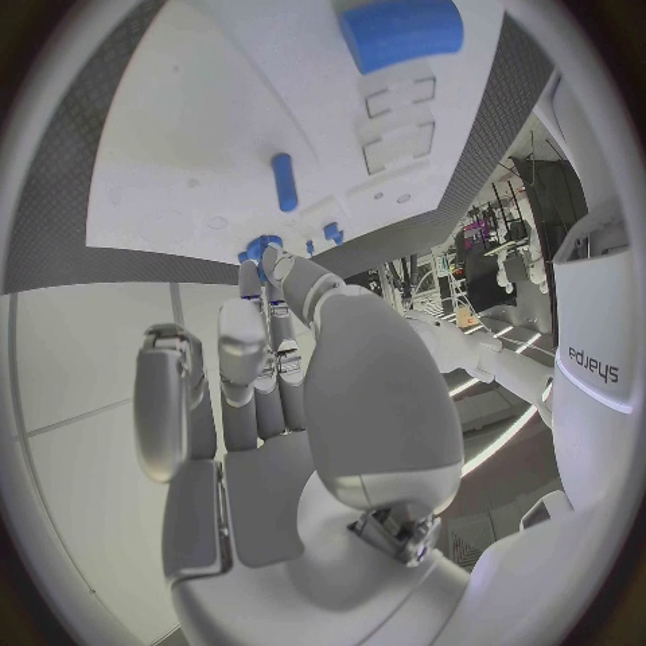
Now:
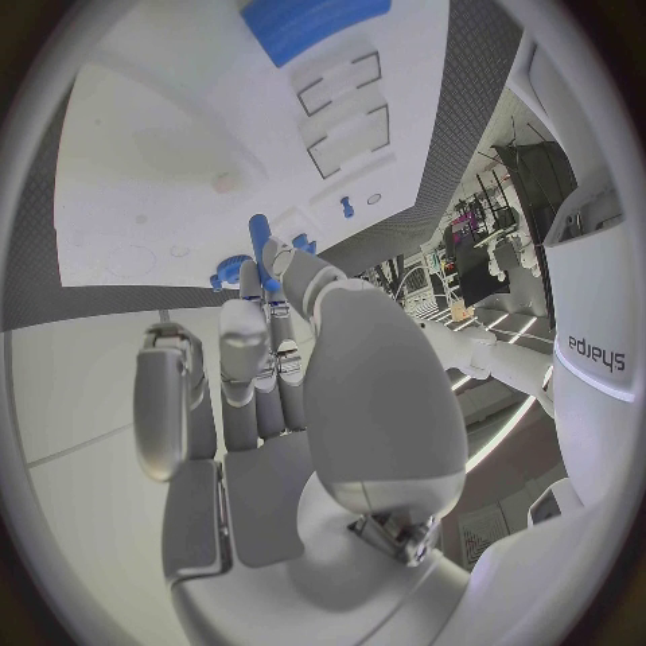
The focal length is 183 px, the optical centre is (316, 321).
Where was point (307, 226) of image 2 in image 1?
[340, 216]
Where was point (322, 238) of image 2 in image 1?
[349, 229]
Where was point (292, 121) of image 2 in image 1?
[353, 119]
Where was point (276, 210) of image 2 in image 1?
[317, 196]
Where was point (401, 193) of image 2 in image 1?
[428, 196]
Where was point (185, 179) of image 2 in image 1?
[243, 151]
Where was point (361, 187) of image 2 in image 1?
[395, 187]
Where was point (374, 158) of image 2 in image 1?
[412, 163]
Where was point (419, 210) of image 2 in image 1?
[439, 214]
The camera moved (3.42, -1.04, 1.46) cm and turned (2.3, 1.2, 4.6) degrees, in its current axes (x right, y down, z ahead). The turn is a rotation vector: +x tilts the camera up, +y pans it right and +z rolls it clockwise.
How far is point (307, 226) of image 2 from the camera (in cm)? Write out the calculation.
Match in image 1: (340, 216)
Lens distortion: too large to triangulate
Estimated depth ≈ 25.3 cm
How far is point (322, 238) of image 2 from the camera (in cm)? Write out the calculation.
Match in image 1: (349, 229)
Lens distortion: too large to triangulate
Estimated depth ≈ 30.8 cm
